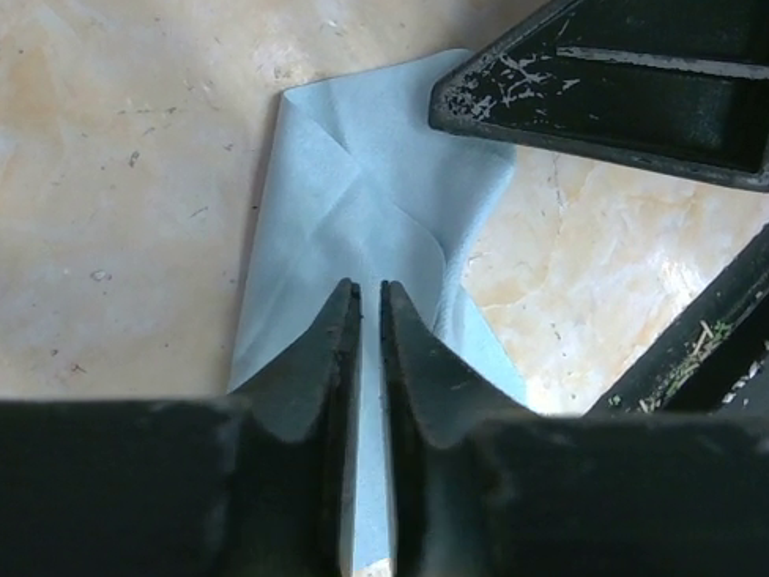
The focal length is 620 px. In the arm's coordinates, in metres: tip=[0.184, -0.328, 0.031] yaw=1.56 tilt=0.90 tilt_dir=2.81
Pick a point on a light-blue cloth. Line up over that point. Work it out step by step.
Light-blue cloth: pixel (378, 197)
Spot straight below the gripper: (348, 288)
Offset right in the picture ≈ 0.009 m
Offset up in the picture ≈ 0.024 m
Picture right, in the arm's axes = (cos(yaw), sin(yaw)) = (cos(1.56), sin(1.56)) = (0.011, 1.000)
Picture up, in the arm's axes = (-sin(yaw), cos(yaw)) = (-1.000, 0.011)
Move = offset right × picture right + offset up × picture up = 0.009 × (0.011, 1.000) + 0.024 × (-1.000, 0.011) = (-0.024, 0.009) m
Goal = tip + move = (0.184, -0.328) + (-0.024, 0.009) = (0.160, -0.319) m
Distance to move = √((-0.024)² + 0.009²) = 0.026 m
Lined up before the move (within 0.02 m)? 0.026 ≥ 0.02, so no
